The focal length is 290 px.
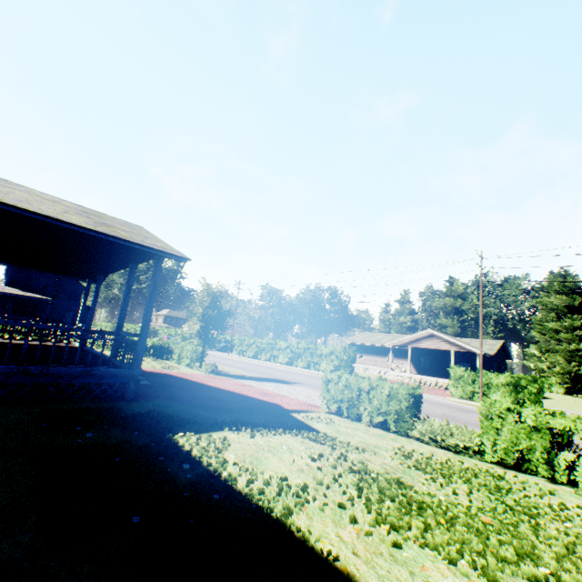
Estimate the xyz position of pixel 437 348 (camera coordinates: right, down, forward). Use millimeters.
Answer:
(17743, 6976, 35156)

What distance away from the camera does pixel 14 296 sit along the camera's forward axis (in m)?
39.5

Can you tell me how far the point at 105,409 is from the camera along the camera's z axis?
655 cm

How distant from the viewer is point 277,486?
4.12m

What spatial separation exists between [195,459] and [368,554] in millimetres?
2915

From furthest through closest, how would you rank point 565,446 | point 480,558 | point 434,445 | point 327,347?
point 327,347 → point 434,445 → point 565,446 → point 480,558

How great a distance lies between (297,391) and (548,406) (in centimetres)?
2616

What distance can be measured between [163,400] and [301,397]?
904 cm

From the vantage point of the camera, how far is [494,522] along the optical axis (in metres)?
4.14

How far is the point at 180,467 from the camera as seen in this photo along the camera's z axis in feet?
14.3

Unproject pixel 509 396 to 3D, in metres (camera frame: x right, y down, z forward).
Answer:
(16.56, 8.02, 22.03)

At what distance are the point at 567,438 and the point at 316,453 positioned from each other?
7.82 meters

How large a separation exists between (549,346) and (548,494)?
79.8 m

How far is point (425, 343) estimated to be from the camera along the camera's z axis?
35938 millimetres

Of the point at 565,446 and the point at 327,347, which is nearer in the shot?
the point at 565,446

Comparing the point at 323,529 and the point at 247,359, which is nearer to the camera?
the point at 323,529

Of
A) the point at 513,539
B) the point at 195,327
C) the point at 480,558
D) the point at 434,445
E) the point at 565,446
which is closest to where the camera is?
the point at 480,558

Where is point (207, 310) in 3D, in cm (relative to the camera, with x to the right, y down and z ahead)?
(-615, 144, 2150)

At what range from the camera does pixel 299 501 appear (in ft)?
12.1

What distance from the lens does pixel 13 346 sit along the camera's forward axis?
1106cm

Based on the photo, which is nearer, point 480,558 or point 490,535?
point 480,558

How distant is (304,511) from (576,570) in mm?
2914

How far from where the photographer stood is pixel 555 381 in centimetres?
5125
